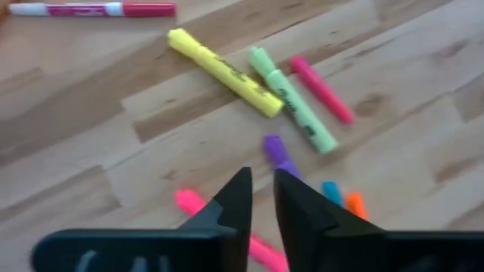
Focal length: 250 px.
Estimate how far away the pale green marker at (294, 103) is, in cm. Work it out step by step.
Actual size ≈ 12.1 cm
Edge pixels: (251, 49), (331, 150)
Size in the image = √((331 − 251)² + (150 − 49)²) = 129 px
Distance = focal length × actual size ÷ size in the image = 250 × 12.1 ÷ 129 = 23.4 cm
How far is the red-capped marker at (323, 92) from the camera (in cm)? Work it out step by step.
Actual size ≈ 8.9 cm
Edge pixels: (292, 58), (351, 123)
Size in the image = √((351 − 292)² + (123 − 58)²) = 88 px
Distance = focal length × actual size ÷ size in the image = 250 × 8.9 ÷ 88 = 25.3 cm
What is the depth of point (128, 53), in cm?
22.3
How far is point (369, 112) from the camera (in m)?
0.26
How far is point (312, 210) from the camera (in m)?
0.07
